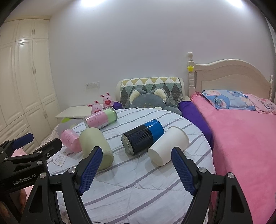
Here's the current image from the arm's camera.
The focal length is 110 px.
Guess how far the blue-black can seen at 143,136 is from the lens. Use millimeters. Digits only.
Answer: 279
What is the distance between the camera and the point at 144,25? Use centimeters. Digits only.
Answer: 98.8
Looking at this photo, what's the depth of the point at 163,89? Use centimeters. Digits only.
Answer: 106.4
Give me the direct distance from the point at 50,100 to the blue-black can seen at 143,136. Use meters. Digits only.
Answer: 2.080
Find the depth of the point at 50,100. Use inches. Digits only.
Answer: 61.4
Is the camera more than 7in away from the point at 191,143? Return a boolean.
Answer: True
